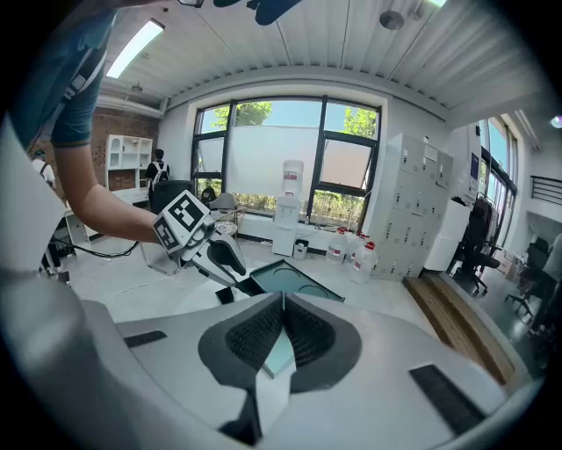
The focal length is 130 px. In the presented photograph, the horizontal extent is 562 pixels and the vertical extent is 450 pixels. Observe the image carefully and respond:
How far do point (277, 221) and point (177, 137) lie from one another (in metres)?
2.915

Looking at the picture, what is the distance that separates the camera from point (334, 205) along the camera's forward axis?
86.11 inches

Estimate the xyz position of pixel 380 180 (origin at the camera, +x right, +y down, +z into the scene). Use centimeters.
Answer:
(141.3, -65.9, 162.1)

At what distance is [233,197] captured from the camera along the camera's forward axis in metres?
2.224

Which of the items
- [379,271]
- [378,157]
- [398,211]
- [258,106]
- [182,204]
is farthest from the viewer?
[258,106]

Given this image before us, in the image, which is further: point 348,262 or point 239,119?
point 239,119

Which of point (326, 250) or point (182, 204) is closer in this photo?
point (182, 204)

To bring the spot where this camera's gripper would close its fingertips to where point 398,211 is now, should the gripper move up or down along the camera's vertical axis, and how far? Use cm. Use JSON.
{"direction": "up", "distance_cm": 23.0}

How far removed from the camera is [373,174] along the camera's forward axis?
1845mm

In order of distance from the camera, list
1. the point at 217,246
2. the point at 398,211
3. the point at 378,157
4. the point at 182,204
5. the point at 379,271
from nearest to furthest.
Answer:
the point at 182,204 < the point at 217,246 < the point at 398,211 < the point at 379,271 < the point at 378,157

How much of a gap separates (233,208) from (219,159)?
1.156m

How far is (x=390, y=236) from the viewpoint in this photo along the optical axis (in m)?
1.391

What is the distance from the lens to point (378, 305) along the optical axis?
1.151 m

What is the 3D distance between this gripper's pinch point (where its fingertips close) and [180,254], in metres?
0.201

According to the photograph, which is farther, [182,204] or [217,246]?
[217,246]

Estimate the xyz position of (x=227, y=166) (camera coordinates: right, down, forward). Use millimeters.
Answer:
(-1087, -1174, 2385)

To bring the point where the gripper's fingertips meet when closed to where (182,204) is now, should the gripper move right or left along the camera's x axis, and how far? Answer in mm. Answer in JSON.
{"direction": "left", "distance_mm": 174}

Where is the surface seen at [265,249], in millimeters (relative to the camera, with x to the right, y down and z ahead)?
(-277, 368, 2089)

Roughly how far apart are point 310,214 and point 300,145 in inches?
46.44

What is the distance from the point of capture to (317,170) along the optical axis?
2.059m

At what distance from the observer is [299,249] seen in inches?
73.20

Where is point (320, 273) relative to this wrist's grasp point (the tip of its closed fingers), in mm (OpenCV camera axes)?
(490, 569, 1540)

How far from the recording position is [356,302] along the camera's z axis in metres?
1.205

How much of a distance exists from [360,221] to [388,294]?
1.222 m

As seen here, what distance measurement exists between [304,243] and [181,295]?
1683mm

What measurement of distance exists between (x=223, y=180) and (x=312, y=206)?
1774 millimetres

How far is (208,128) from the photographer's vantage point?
226.8cm
